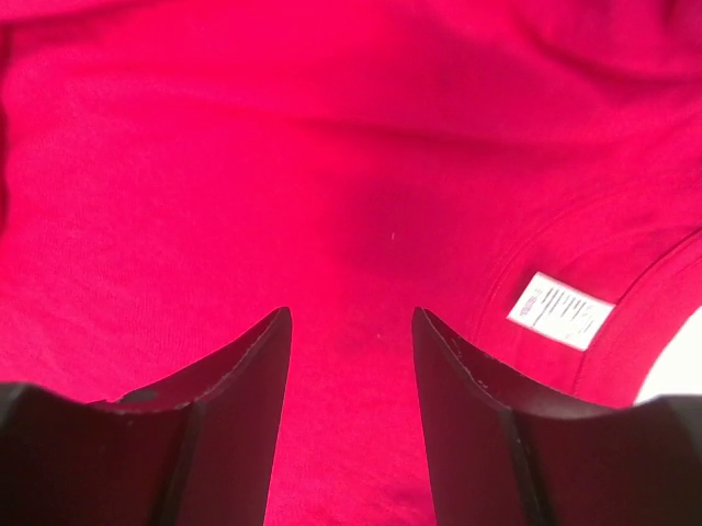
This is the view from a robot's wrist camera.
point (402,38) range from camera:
18.7 centimeters
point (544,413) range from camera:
6.2 centimeters
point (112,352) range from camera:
25.2 centimeters
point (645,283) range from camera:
18.7 centimeters
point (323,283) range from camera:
21.7 centimeters
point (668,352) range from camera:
19.2 centimeters
